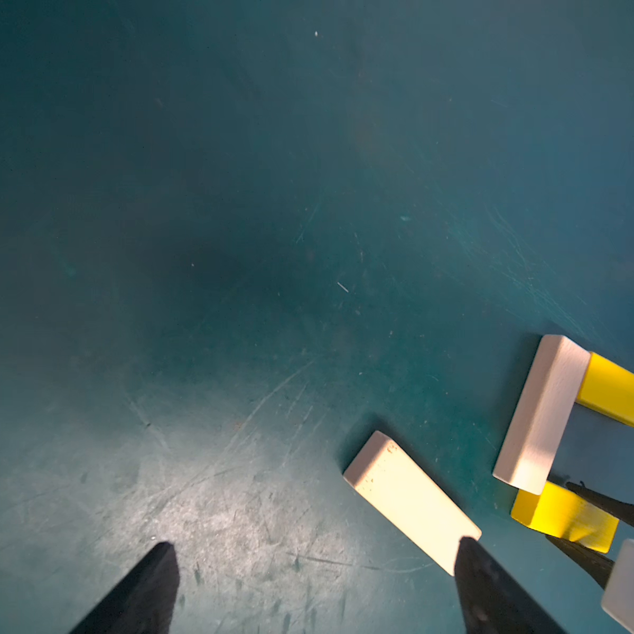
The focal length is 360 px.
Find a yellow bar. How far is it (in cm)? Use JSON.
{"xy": [615, 392], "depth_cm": 22.8}
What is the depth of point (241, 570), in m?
0.163
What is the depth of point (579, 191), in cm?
21.6
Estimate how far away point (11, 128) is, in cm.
11.8
